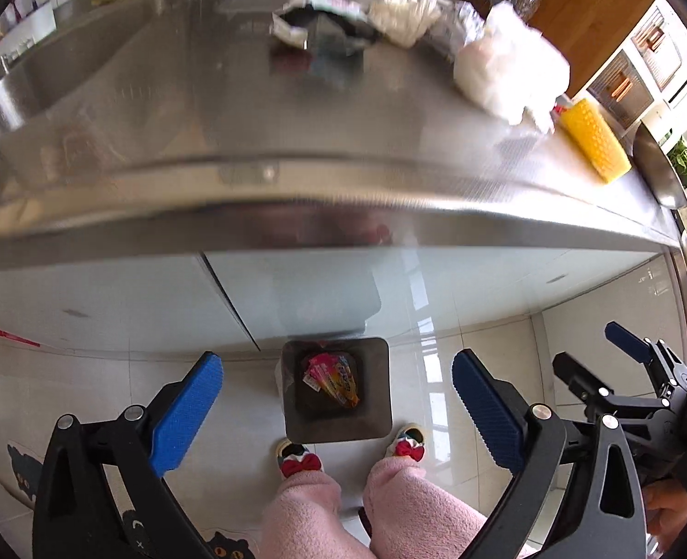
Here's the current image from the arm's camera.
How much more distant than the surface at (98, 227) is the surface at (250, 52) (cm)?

4.3 cm.

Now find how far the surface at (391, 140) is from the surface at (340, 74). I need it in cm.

5.6 cm.

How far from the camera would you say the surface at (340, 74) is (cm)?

12.2 cm.

